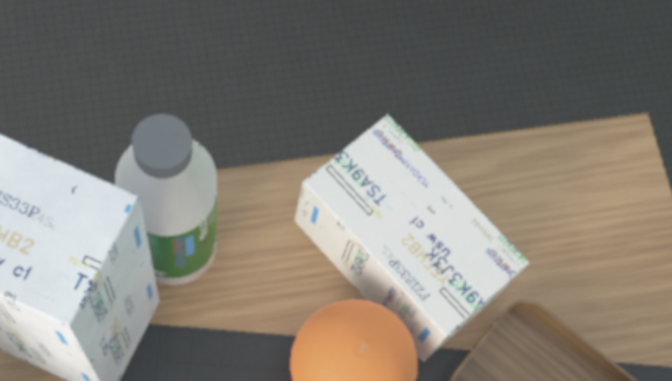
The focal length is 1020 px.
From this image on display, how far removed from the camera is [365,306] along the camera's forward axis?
1.973 ft

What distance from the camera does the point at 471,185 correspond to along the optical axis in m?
0.704

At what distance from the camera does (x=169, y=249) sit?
0.586 metres

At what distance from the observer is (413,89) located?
5.628 feet

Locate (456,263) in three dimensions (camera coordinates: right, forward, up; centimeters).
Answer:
(7.1, 60.6, -4.3)

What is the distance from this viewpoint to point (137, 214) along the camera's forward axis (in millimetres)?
491

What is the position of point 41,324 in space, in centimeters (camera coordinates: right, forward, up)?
(-13.9, 47.6, -6.3)

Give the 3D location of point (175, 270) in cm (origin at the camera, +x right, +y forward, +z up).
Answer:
(-9.9, 62.7, -4.9)

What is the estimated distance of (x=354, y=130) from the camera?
1.676m

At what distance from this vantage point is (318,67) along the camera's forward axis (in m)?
1.711

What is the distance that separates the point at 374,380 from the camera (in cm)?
57.8

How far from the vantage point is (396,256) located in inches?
23.76
